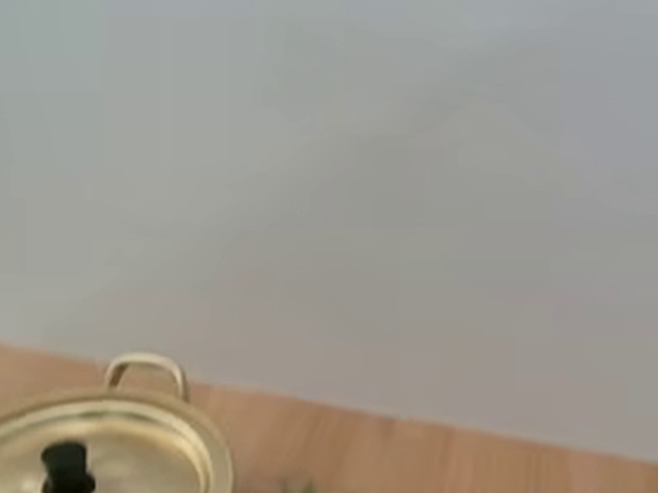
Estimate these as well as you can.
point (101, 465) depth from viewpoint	51 centimeters
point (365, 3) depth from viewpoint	53 centimeters
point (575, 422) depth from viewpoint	62 centimeters
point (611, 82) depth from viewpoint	51 centimeters
